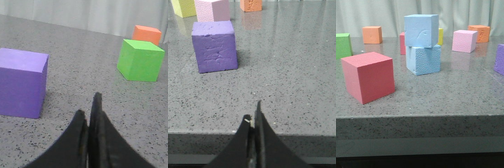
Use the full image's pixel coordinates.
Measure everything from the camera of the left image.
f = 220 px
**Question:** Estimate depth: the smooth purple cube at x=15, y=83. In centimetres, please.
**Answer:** 24.3 cm

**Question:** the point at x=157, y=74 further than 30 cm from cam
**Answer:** Yes

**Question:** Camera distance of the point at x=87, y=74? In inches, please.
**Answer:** 15.8 in

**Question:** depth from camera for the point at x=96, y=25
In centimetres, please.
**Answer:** 73.7 cm

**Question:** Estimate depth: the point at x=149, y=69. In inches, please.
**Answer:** 15.9 in

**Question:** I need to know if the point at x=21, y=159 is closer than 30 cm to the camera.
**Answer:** Yes

